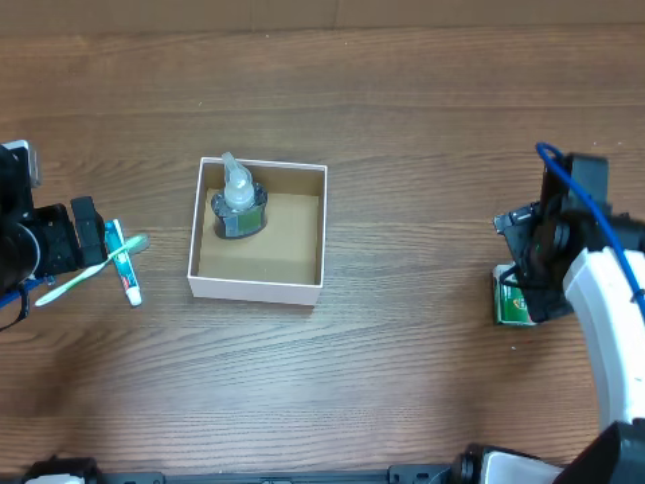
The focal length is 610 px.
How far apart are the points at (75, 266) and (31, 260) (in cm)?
4.6
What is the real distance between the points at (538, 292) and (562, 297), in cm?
2.7
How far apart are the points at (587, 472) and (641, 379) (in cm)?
7.8
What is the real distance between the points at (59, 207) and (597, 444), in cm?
47.6
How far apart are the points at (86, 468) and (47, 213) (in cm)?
30.1
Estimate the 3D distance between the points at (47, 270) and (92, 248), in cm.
4.6
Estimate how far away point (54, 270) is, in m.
0.580
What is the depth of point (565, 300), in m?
0.740
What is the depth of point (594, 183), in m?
0.618
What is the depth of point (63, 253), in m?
0.576
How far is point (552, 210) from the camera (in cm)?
63.8
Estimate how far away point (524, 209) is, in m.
0.765
